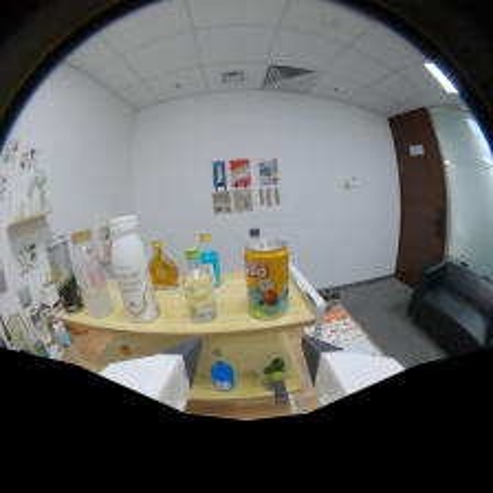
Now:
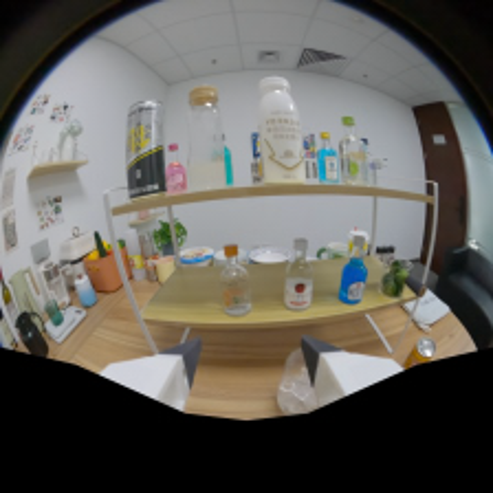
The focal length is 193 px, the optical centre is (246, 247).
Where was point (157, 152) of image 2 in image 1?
[69, 283]
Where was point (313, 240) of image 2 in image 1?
hidden
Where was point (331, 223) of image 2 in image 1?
[295, 249]
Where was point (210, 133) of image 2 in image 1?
[89, 279]
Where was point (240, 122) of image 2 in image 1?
[203, 150]
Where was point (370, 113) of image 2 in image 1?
[340, 130]
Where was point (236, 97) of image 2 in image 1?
[200, 124]
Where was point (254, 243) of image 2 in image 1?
hidden
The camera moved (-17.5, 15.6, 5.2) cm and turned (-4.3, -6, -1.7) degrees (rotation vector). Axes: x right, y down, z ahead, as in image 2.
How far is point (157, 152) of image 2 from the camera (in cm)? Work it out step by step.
Match in image 1: (69, 283)
Lens distortion: too large to triangulate
Estimated depth ≈ 20.4 cm
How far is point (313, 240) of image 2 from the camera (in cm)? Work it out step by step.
Match in image 1: hidden, so can't triangulate
Estimated depth ≈ 207.6 cm
